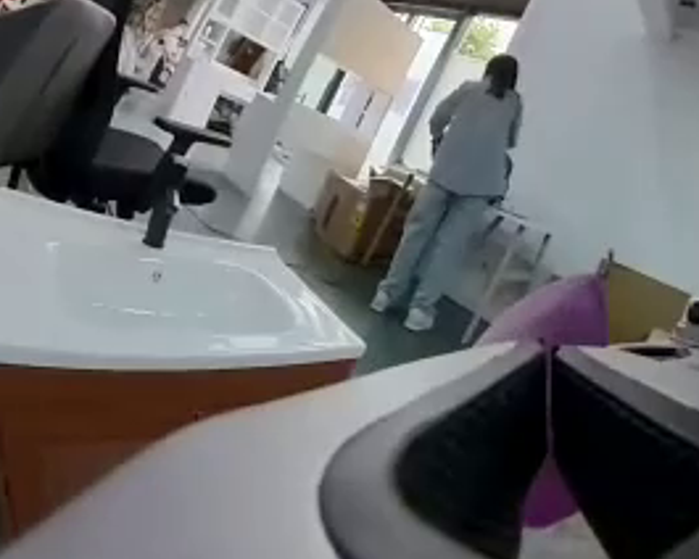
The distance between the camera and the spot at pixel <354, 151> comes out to 4.0 m.
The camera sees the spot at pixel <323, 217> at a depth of 3.3 m.
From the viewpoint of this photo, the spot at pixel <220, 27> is 4.5 m away.
